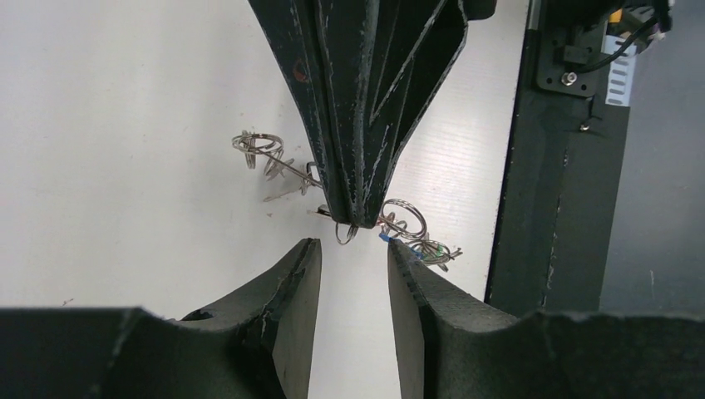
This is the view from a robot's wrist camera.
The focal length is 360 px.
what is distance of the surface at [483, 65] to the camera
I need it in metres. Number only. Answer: 0.37
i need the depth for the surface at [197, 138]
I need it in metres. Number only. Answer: 0.34
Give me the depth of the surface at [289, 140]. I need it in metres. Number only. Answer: 0.35
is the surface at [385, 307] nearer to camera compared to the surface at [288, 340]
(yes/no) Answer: No.
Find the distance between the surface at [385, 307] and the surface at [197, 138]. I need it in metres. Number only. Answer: 0.25
